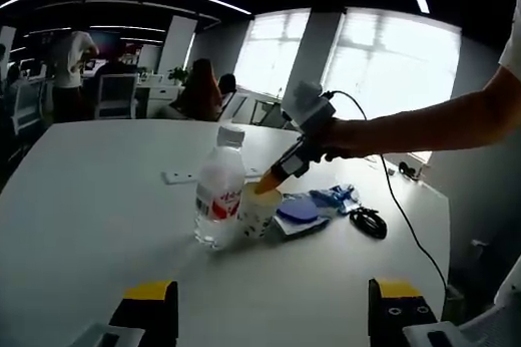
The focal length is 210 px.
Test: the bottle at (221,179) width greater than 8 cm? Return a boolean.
false
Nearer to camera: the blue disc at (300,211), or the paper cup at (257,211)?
Closer: the paper cup
